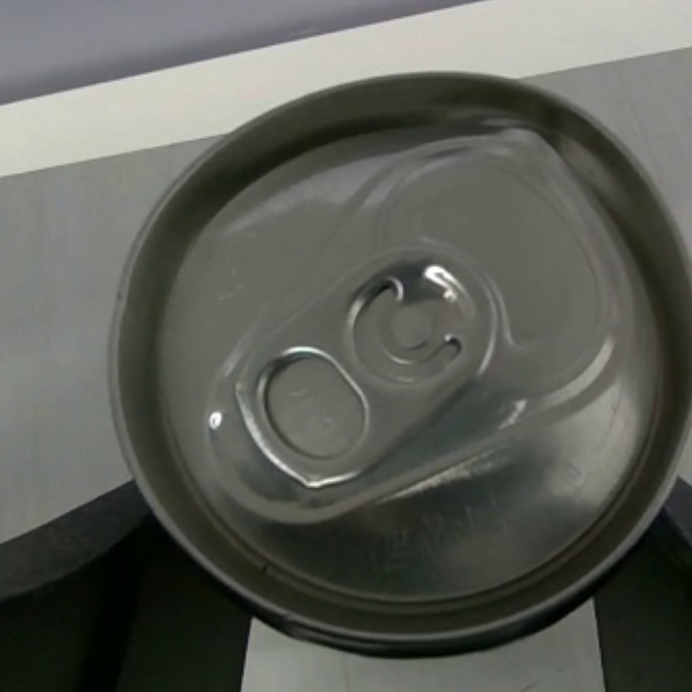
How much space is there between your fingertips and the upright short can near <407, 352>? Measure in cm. 5.5 cm
